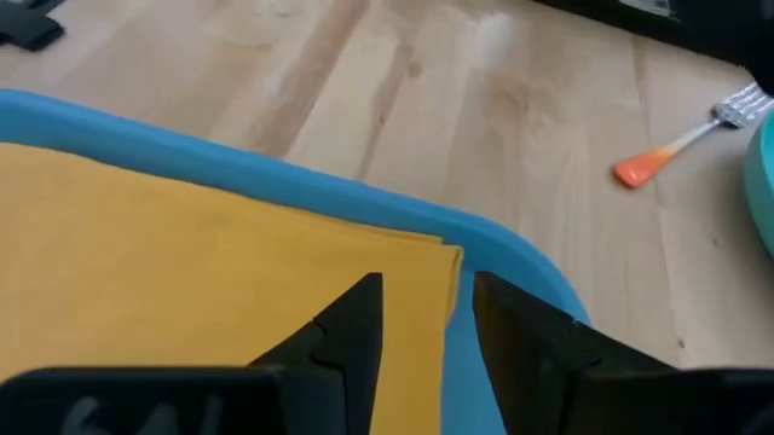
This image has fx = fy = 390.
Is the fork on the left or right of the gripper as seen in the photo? right
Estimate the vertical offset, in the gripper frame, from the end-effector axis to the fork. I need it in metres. 0.027 m up
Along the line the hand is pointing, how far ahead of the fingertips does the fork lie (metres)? approx. 0.243 m
